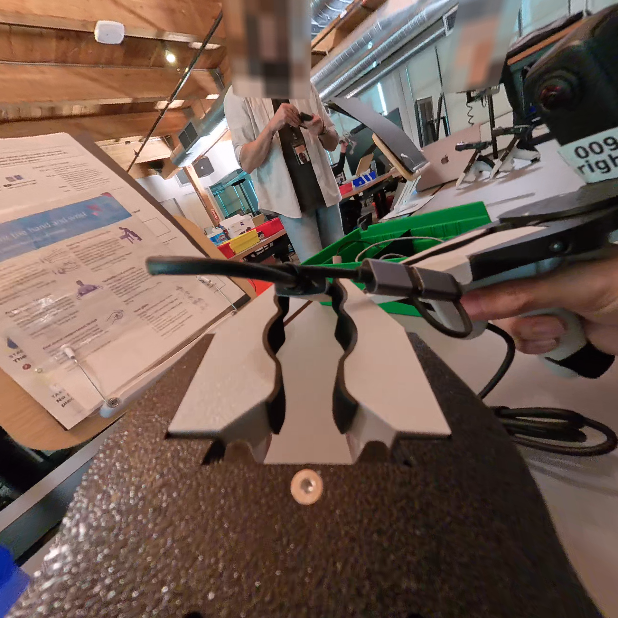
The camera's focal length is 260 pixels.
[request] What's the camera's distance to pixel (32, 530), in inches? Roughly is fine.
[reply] Approximately 13 in.
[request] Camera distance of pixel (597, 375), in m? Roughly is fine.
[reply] Approximately 0.16 m.
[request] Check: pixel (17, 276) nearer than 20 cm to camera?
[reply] No
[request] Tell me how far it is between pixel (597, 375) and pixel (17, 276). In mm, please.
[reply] Around 569 mm, point to point.
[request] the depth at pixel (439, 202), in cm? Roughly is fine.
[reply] Around 104 cm.
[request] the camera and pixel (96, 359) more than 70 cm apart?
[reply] No
